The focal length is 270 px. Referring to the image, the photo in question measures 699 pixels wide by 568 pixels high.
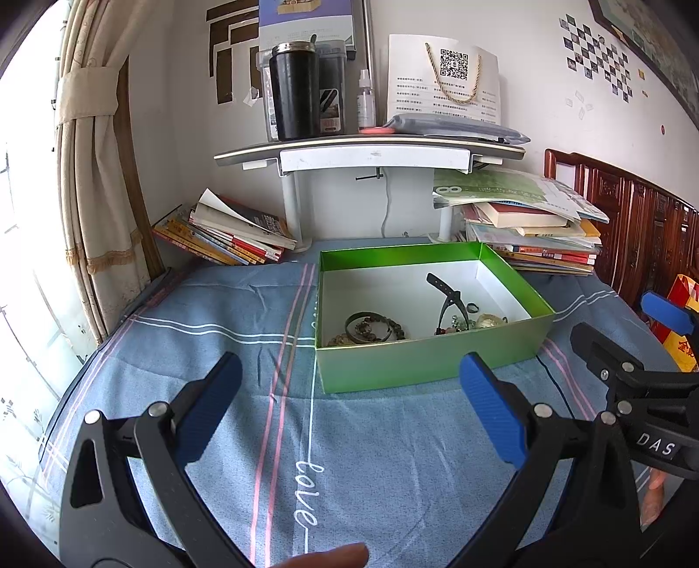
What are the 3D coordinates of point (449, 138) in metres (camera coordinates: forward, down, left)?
(0.298, -0.180, -0.130)

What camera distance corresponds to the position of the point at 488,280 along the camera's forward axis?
402 mm

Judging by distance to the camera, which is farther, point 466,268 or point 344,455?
point 466,268

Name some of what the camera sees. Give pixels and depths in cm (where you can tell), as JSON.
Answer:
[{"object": "small raised shelf", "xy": [371, 151], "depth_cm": 30.0}, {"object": "small dark ring", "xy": [471, 308]}, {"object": "black strap", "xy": [446, 291], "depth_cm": 28.0}, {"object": "green box", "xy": [420, 363], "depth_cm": 25.1}]

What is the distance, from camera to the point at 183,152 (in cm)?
53.3

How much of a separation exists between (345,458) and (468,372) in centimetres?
17.0

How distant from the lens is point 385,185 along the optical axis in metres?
0.60

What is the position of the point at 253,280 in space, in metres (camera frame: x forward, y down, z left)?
(0.474, 0.006, 0.176)

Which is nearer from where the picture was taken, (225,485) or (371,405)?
(225,485)

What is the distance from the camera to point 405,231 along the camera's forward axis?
2.168 feet

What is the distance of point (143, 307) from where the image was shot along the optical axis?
16.30 inches

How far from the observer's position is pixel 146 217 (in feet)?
1.41

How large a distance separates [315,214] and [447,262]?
1.139 ft

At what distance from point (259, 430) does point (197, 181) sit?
606mm

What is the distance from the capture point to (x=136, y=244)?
39.5 centimetres

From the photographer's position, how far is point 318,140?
30.4 centimetres

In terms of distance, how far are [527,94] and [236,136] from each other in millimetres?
742

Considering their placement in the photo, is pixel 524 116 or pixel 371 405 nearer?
pixel 371 405
